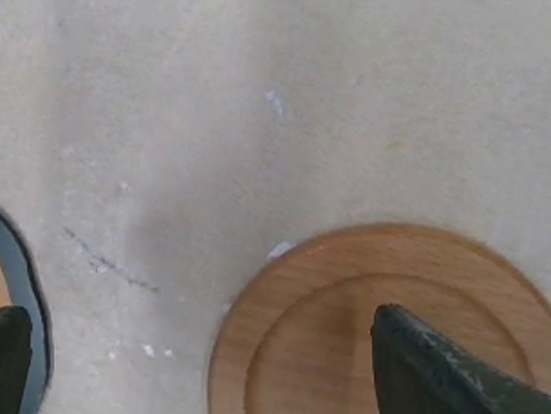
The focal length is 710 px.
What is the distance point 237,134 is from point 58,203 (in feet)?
0.166

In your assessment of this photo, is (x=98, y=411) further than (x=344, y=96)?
Yes

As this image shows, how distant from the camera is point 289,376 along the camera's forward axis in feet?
0.578

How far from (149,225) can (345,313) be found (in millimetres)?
54

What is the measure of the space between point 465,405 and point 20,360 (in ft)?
0.295

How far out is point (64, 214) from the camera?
7.11 inches

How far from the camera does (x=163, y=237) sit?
0.587ft

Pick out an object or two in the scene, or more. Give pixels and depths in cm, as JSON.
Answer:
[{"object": "bench", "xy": [194, 2], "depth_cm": 16.8}]

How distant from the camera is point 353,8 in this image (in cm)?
16.4

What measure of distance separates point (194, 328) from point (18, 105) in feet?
0.239

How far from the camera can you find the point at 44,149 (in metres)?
0.178

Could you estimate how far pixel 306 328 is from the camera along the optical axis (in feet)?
0.570

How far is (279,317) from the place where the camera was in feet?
0.570

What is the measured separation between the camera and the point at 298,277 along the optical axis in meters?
0.171

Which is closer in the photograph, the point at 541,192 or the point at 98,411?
the point at 541,192

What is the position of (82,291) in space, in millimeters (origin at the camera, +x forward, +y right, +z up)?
(184, -51, -22)

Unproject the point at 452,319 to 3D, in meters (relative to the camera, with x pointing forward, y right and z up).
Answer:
(0.169, 0.042, -0.027)
